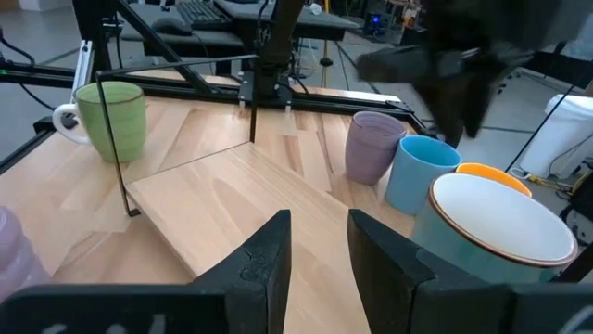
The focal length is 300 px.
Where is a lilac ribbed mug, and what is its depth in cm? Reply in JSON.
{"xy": [375, 133], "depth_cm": 45.4}
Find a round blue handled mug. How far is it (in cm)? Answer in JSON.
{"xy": [485, 226], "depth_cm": 20.2}
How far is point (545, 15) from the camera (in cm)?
19.1
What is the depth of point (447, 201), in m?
0.216
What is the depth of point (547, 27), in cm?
19.3
